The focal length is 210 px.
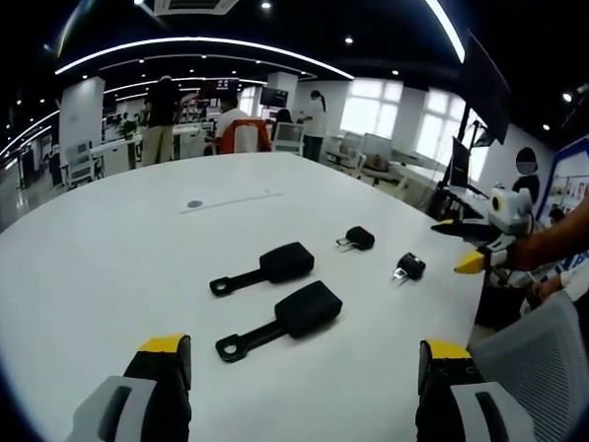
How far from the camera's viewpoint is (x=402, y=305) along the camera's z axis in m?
0.275

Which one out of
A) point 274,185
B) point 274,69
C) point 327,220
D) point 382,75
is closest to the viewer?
point 327,220

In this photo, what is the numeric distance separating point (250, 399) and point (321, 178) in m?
0.778

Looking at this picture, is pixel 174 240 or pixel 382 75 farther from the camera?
pixel 382 75

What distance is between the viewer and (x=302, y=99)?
5608 millimetres

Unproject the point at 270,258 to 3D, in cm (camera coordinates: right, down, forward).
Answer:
(-3.5, 5.5, 30.2)

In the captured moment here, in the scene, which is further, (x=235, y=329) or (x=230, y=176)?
(x=230, y=176)

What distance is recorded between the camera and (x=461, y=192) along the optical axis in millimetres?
727

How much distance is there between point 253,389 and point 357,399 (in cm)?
10.7

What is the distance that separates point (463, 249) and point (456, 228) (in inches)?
11.73

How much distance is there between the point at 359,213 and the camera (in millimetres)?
559

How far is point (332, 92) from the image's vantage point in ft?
16.175

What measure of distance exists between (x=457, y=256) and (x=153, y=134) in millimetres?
3033

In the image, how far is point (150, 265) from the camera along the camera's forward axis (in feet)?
0.901

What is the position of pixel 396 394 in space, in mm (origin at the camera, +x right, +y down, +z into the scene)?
(111, 185, 149)

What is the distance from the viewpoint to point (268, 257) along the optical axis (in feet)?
0.996

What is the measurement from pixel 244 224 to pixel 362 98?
210.20 inches

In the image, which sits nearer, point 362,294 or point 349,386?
point 349,386

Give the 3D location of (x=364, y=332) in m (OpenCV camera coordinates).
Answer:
(0.089, 0.140, 0.227)

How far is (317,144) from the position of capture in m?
3.716

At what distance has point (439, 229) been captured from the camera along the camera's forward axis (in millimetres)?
320

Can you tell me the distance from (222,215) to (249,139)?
2152mm

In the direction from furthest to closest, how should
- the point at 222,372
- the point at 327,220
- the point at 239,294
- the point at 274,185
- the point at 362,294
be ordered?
the point at 274,185
the point at 327,220
the point at 362,294
the point at 239,294
the point at 222,372
